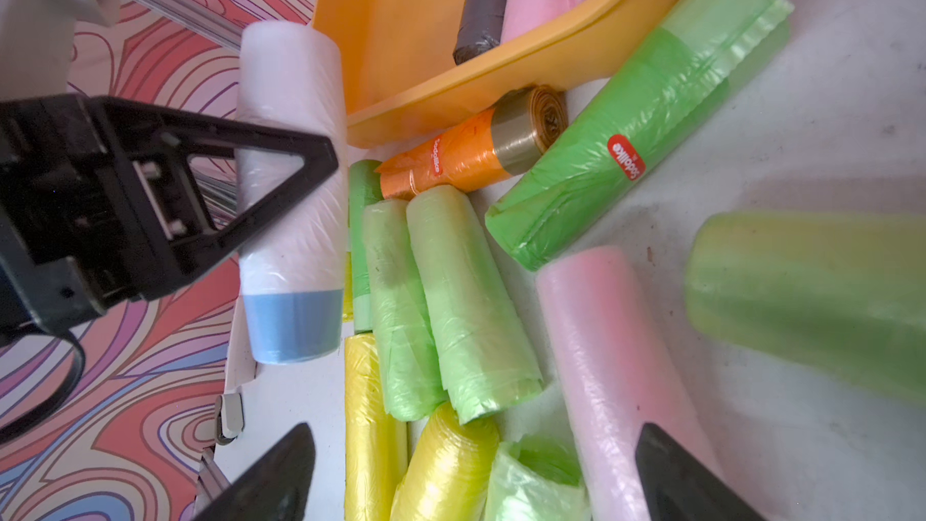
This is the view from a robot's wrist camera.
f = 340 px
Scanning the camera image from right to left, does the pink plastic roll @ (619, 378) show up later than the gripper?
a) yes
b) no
b
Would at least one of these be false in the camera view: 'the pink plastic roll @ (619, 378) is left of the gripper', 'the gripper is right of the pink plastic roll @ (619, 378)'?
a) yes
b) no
a
